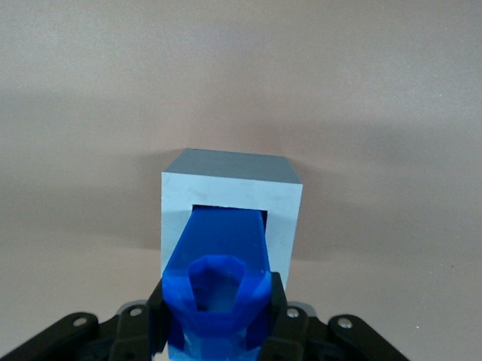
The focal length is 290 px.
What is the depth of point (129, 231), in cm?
28.1
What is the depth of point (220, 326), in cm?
11.4
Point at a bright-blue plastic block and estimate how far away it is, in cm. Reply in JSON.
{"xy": [216, 276], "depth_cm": 13.6}
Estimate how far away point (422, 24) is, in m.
0.229
